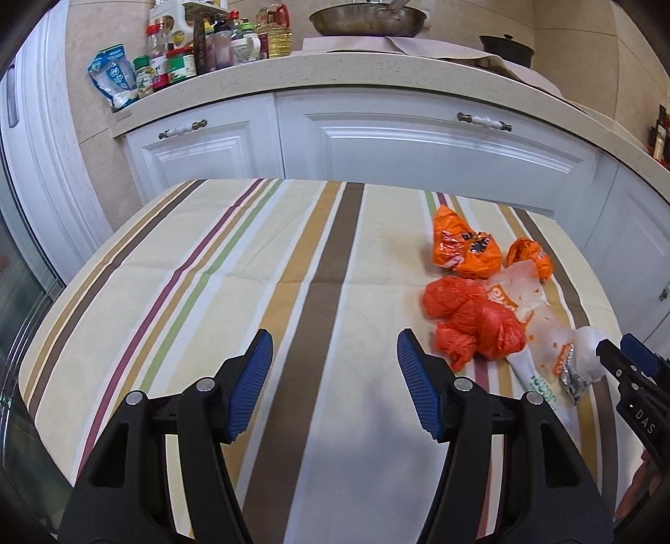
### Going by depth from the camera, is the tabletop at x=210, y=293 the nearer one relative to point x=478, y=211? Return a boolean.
true

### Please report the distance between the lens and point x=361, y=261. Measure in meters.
about 0.265 meters

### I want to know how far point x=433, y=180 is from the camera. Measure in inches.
about 19.0 inches

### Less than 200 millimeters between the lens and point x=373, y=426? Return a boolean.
true

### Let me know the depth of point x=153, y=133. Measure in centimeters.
about 40.1 centimeters

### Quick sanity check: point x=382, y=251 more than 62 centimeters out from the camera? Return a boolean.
false

